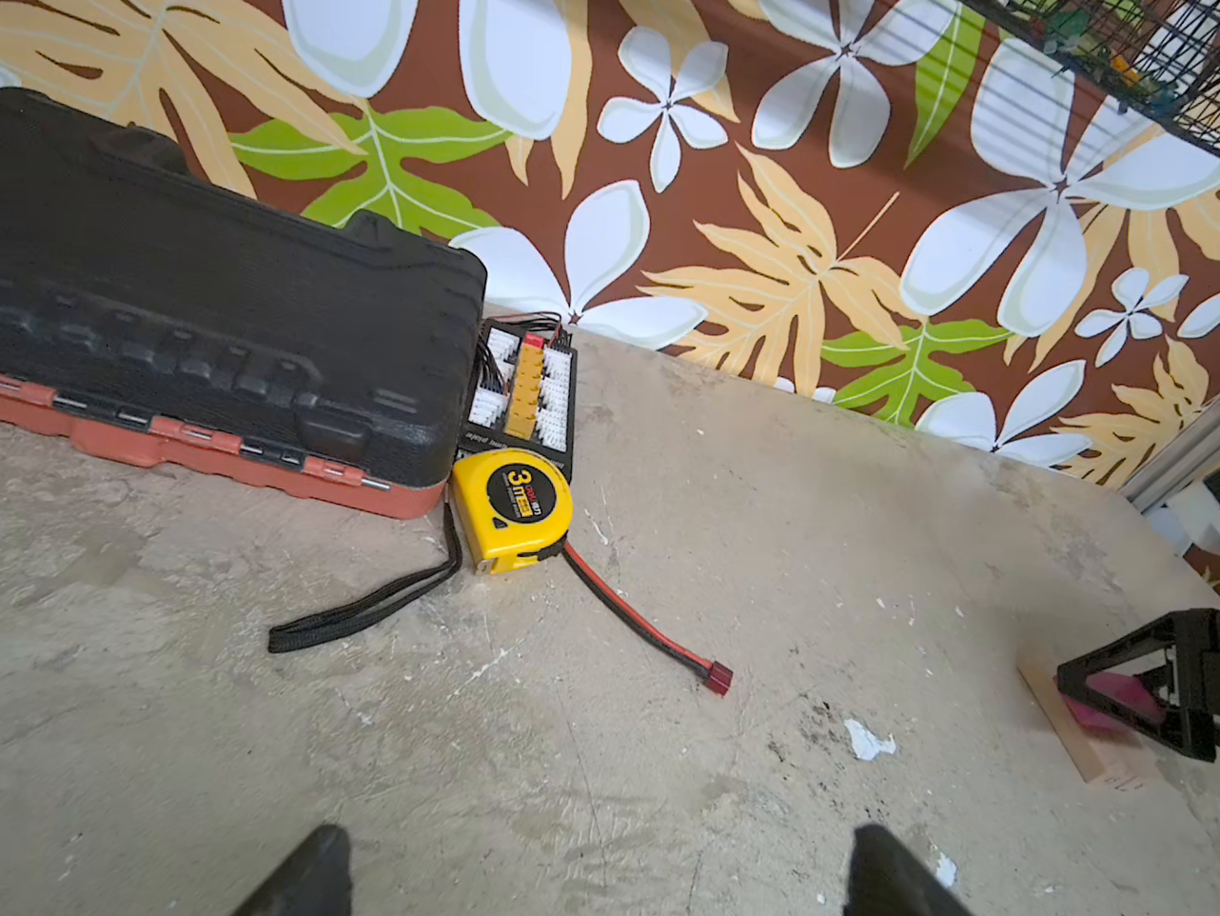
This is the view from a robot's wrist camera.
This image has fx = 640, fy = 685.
Question: Estimate the camera's range to the yellow tape measure @ (512, 498).
Answer: About 0.31 m

Question: How about the yellow tape measure @ (512, 498), does it exceed 0.1 m across? Reply YES or NO.
Answer: NO

Question: depth from camera for the black plastic tool case
Answer: About 0.25 m

